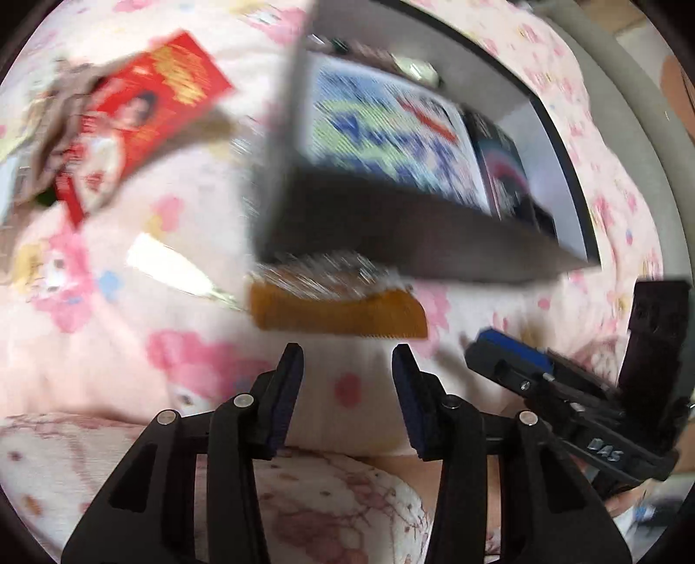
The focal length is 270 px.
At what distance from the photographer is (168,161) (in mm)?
135

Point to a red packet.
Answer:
(143, 113)

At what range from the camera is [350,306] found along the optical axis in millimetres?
163

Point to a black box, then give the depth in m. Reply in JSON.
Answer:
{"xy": [412, 234], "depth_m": 0.122}

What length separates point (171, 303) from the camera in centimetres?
12.7

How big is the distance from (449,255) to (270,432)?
0.133 meters

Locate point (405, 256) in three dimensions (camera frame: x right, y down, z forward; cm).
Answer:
(3.4, -1.6, 15.0)

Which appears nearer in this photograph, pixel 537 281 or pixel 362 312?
pixel 362 312

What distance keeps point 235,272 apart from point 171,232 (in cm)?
5.0

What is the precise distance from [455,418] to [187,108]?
225mm

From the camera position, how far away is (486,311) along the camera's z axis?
216mm

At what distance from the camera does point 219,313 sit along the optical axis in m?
0.137

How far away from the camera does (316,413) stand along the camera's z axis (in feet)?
0.467

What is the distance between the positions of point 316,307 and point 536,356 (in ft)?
0.480

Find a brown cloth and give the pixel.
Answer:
(57, 129)

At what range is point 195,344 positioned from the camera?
127mm

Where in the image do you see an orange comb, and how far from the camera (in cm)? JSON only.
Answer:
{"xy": [338, 314], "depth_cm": 16.0}

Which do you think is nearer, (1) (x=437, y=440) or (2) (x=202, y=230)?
(1) (x=437, y=440)

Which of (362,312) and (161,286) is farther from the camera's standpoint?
(362,312)

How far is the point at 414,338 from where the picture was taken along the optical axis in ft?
0.583

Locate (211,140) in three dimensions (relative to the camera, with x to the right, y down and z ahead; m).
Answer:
(-0.094, -0.100, 0.149)
